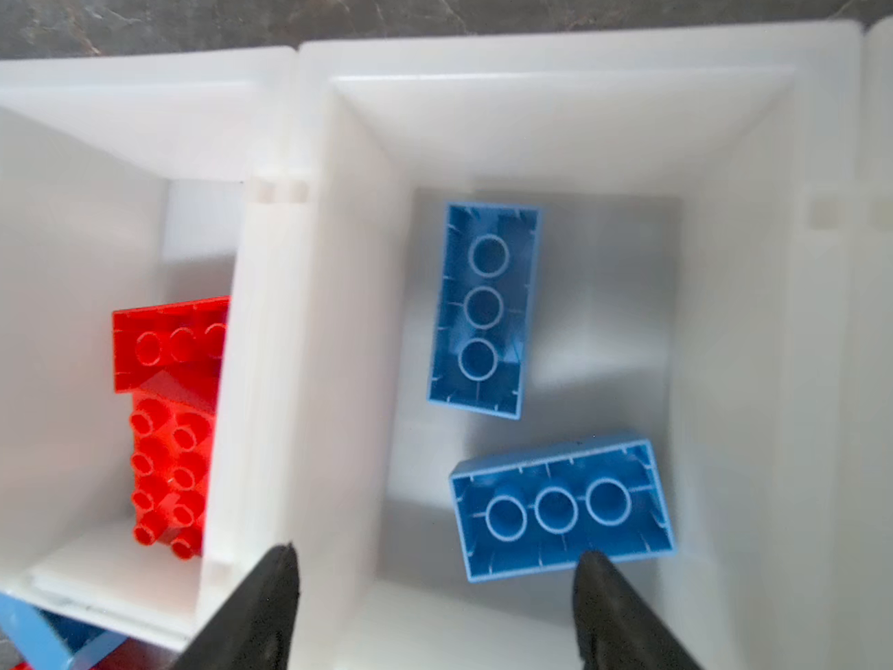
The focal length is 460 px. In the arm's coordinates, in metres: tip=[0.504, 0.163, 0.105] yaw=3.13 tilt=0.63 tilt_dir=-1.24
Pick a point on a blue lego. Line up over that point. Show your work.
Blue lego: at (554, 502)
Going straight down, the gripper lands at: (475, 494)
Error right in the image ≈ 0.025 m
Error up in the image ≈ -0.002 m
Image right, in the arm's axes = (cos(yaw), sin(yaw)) = (cos(3.13), sin(3.13)) = (-1.000, 0.012)
Image up, in the arm's axes = (-sin(yaw), cos(yaw)) = (-0.012, -1.000)
Move = error right × image right + error up × image up = 0.025 × (-1.000, 0.012) + (-0.002) × (-0.012, -1.000) = (-0.025, 0.002) m
Goal = tip + move = (0.504, 0.163) + (-0.025, 0.002) = (0.479, 0.165) m
Length of the move = √((-0.025)² + 0.002²) = 0.025 m
Lined up to begin with (within 0.02 m)? 0.025 ≥ 0.02, so no
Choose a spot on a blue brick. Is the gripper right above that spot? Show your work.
Blue brick: at (60, 644)
Going straight down, the gripper lands at: (475, 494)
Error right in the image ≈ -0.160 m
Error up in the image ≈ -0.060 m
Image right, in the arm's axes = (cos(yaw), sin(yaw)) = (cos(3.13), sin(3.13)) = (-1.000, 0.012)
Image up, in the arm's axes = (-sin(yaw), cos(yaw)) = (-0.012, -1.000)
Move = error right × image right + error up × image up = -0.160 × (-1.000, 0.012) + (-0.060) × (-0.012, -1.000) = (0.161, 0.058) m
Goal = tip + move = (0.504, 0.163) + (0.161, 0.058) = (0.665, 0.221) m
Length of the move = √(0.161² + 0.058²) = 0.171 m
Lined up (within 0.02 m)? 0.171 ≥ 0.02, so no
